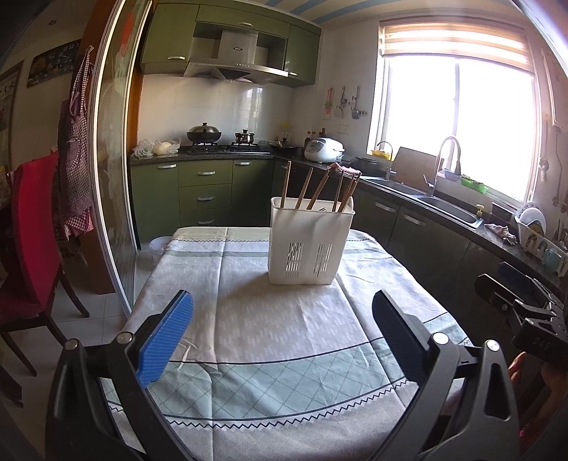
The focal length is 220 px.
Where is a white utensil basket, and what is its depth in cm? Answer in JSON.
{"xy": [308, 240], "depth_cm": 37.9}
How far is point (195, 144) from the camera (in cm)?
177.8
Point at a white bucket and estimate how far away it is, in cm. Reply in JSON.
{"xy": [158, 244], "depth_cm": 148.6}
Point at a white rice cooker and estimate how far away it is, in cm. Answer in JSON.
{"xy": [320, 149], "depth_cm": 164.5}
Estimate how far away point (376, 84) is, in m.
1.451
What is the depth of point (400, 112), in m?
1.435
